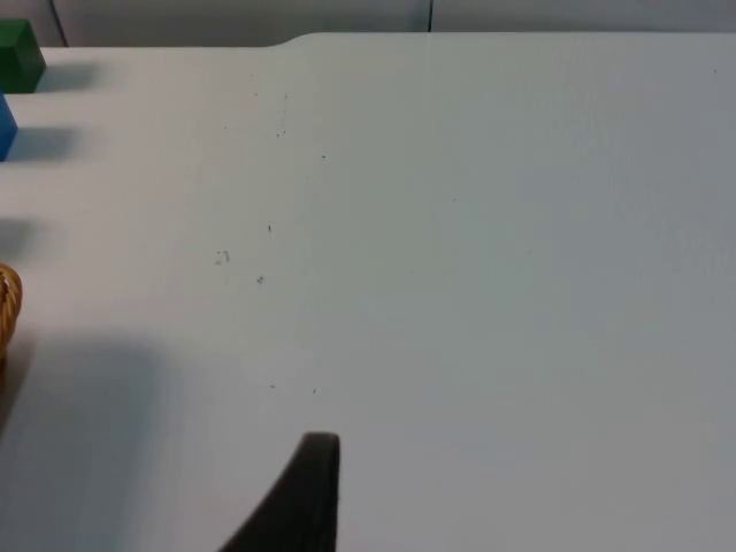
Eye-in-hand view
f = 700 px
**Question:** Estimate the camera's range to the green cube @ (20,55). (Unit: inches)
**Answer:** About 25.4 inches from the camera.

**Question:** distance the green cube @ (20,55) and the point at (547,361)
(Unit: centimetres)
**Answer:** approx 54.0 centimetres

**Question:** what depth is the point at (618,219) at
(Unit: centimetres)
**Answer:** 55.6 centimetres from the camera.

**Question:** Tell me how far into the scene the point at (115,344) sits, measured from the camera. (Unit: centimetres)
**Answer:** Looks like 47.4 centimetres.

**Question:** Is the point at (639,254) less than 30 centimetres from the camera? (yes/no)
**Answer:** no

